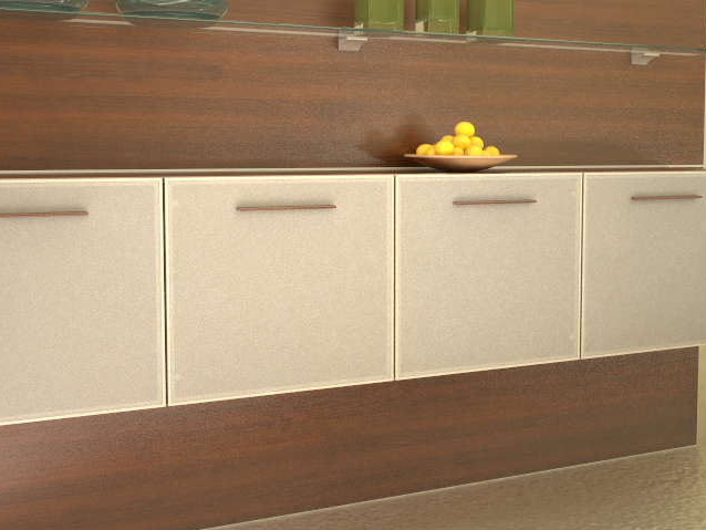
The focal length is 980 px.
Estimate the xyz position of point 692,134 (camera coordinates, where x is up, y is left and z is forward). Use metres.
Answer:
(0.47, -1.22, 3.44)

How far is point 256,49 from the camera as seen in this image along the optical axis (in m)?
2.82

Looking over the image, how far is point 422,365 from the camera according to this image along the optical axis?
2.75 metres

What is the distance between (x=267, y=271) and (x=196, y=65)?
25.6 inches

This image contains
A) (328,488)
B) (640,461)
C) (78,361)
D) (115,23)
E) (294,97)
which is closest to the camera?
(78,361)

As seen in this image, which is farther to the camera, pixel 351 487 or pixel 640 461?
pixel 640 461

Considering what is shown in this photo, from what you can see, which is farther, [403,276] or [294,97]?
[294,97]

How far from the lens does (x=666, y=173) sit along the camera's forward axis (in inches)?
118

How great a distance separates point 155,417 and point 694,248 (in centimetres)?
173

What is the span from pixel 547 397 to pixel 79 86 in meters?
1.80

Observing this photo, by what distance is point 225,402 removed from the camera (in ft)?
9.55

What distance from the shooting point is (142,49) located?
8.87 ft

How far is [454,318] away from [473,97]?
2.50 ft

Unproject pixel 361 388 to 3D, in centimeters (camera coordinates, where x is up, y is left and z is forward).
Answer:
(-38, -3, 307)

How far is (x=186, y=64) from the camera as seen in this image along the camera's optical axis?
2.75 m

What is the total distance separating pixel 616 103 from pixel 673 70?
0.27 meters

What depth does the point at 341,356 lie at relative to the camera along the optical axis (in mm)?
2655

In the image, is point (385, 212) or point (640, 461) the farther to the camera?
point (640, 461)

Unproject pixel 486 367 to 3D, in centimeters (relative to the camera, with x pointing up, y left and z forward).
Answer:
(-30, -38, 283)

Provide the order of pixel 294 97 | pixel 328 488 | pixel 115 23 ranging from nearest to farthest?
pixel 115 23, pixel 294 97, pixel 328 488

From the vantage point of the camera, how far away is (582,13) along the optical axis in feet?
10.5

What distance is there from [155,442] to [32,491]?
336 millimetres

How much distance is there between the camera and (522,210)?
2812 millimetres
